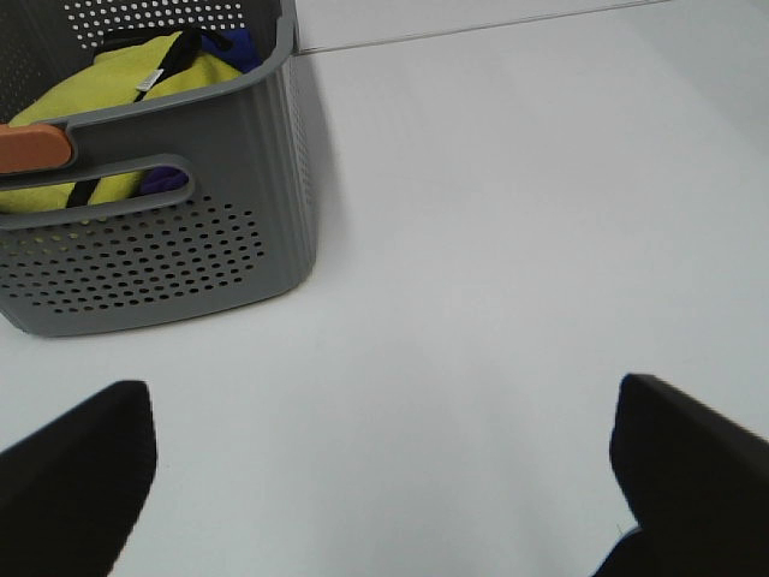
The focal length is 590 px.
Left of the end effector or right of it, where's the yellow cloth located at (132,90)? left
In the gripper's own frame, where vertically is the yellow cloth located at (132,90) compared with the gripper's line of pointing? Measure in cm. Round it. up 3
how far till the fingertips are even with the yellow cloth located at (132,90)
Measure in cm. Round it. 37
